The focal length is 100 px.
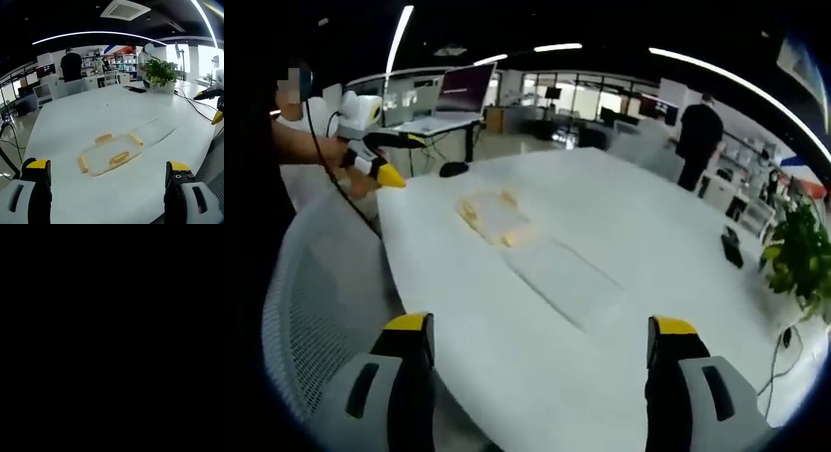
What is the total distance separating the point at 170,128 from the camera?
14.03 inches

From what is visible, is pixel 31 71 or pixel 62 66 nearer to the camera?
pixel 62 66

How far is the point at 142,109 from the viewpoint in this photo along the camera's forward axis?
0.54 m

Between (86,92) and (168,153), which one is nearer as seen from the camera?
(168,153)

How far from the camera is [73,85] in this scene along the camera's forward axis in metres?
1.14

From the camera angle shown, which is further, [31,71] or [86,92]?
[31,71]

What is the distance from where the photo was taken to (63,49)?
15.217 ft

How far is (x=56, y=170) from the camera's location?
0.23m

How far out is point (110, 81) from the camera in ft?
10.82

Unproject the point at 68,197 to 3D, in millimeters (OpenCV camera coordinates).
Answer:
(-101, 199, 153)

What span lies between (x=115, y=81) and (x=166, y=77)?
276.7 cm

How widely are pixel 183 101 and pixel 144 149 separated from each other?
575 mm

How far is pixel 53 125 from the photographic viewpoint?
0.47m

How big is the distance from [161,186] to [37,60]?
686.6 centimetres

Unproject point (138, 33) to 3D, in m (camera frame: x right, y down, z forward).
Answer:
(1.544, -4.471, 4.254)

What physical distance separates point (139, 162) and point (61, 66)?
2.62m

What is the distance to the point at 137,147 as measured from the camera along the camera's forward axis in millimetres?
291

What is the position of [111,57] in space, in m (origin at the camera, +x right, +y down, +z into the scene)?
(-0.025, -3.048, 5.050)

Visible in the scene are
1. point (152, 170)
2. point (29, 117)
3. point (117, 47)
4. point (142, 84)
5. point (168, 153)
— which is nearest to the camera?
point (152, 170)

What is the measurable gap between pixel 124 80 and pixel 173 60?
3.84 metres

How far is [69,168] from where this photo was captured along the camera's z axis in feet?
0.77

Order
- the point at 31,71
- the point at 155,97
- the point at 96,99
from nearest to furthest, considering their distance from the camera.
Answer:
the point at 155,97
the point at 96,99
the point at 31,71

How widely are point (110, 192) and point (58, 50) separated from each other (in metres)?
6.60
